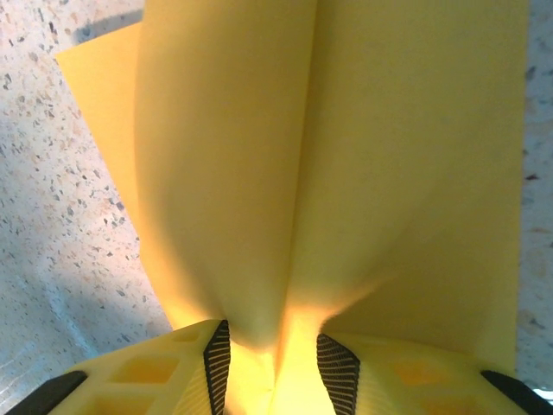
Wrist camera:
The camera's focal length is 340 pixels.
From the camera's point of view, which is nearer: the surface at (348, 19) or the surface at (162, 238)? The surface at (348, 19)
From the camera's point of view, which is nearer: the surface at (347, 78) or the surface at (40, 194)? The surface at (347, 78)
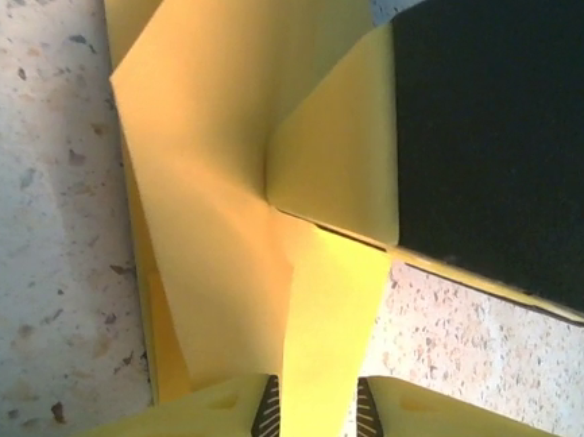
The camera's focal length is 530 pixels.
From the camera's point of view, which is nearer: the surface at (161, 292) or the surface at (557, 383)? The surface at (161, 292)
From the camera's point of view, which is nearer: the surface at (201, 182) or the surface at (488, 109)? The surface at (488, 109)
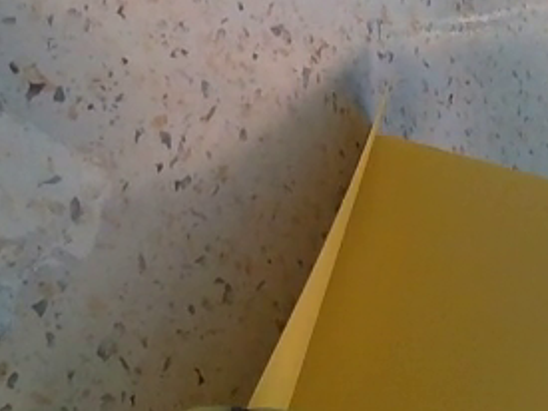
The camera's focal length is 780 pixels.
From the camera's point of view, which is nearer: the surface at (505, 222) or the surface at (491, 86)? The surface at (505, 222)
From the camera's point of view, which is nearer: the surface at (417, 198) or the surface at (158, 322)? The surface at (158, 322)
